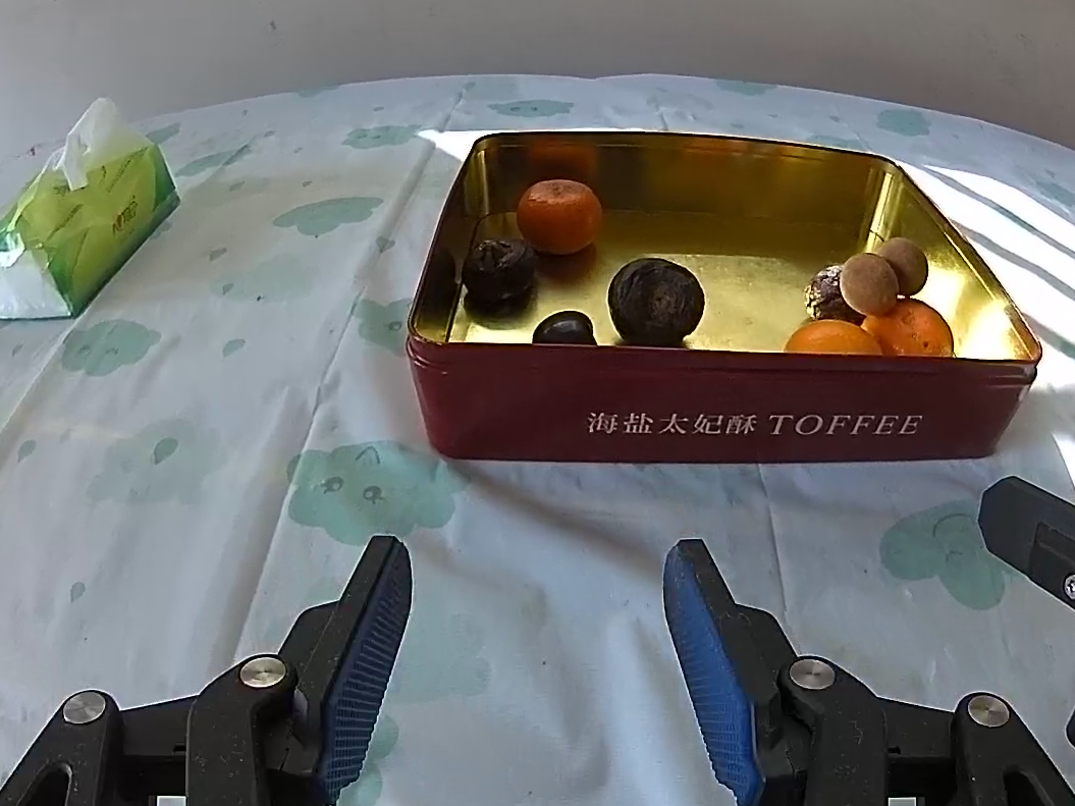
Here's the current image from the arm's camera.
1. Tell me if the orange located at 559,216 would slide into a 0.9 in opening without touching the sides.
no
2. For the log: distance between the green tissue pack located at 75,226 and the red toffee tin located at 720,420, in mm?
The direct distance between the green tissue pack located at 75,226 and the red toffee tin located at 720,420 works out to 367 mm.
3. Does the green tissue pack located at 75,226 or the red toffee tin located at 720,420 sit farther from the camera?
Comparing the red toffee tin located at 720,420 and the green tissue pack located at 75,226, the more distant object is the green tissue pack.
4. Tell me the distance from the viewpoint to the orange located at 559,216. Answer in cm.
The distance between the lens and the orange located at 559,216 is 29.2 cm.
